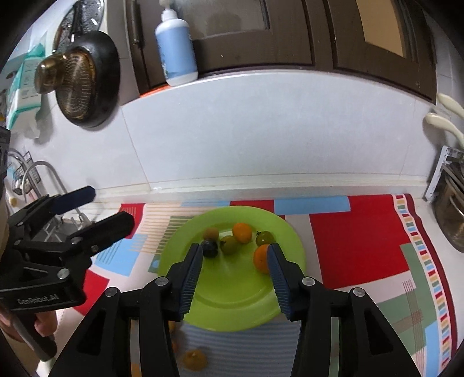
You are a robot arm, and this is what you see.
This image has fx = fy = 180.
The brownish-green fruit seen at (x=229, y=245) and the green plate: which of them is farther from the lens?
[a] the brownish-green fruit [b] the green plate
a
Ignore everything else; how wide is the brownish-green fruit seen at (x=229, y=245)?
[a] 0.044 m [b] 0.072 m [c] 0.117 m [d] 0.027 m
d
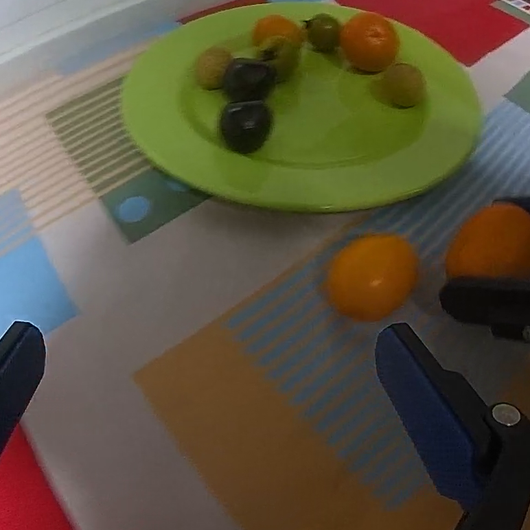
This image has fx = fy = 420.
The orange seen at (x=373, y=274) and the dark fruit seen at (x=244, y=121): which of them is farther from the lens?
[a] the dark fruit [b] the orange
a
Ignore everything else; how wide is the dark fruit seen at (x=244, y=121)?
0.026 m.
